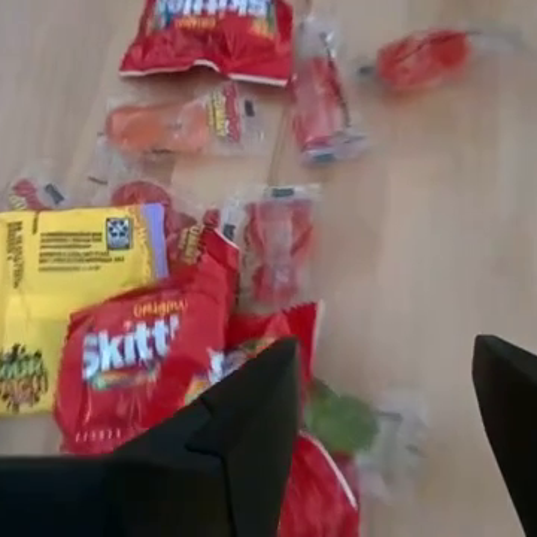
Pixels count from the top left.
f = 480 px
- Quick one: depth of the yellow packet at (x=57, y=258)? Report lengths in inches.
- Approximately 7.1 inches.
